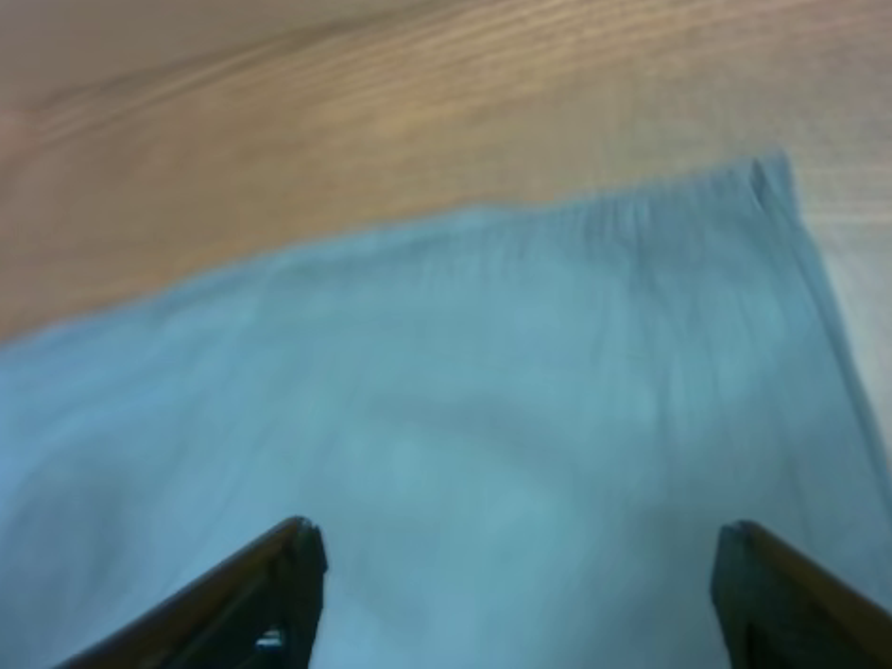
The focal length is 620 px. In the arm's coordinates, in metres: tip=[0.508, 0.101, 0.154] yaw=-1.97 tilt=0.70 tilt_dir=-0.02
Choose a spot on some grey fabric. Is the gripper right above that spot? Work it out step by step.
Grey fabric: at (530, 388)
Where the gripper would land: (639, 496)
Error right in the image ≈ -0.047 m
Error up in the image ≈ 0.045 m
Image right, in the arm's axes = (cos(yaw), sin(yaw)) = (cos(-1.97), sin(-1.97)) = (-0.389, -0.921)
Image up, in the arm's axes = (-sin(yaw), cos(yaw)) = (0.921, -0.389)
Move = error right × image right + error up × image up = -0.047 × (-0.389, -0.921) + 0.045 × (0.921, -0.389) = (0.060, 0.026) m
Target = tip + move = (0.508, 0.101) + (0.060, 0.026) = (0.568, 0.127) m
Length of the move = √(0.060² + 0.026²) = 0.065 m
Lined up (within 0.02 m)? 0.065 ≥ 0.02, so no
